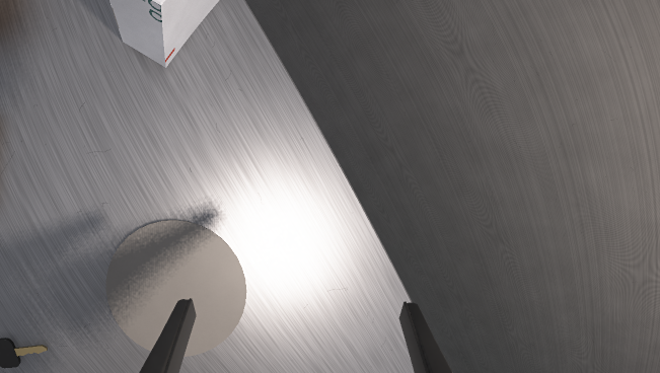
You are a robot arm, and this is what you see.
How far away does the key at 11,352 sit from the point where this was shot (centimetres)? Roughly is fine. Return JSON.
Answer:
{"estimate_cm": 14}
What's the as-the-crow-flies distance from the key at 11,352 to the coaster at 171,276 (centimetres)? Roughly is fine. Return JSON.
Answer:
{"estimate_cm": 14}
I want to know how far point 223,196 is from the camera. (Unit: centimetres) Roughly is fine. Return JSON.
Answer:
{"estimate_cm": 21}
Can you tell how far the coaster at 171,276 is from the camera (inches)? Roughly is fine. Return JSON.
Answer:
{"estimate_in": 8}
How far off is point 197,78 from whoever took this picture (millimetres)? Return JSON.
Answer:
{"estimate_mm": 207}
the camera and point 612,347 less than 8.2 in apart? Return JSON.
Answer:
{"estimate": false}
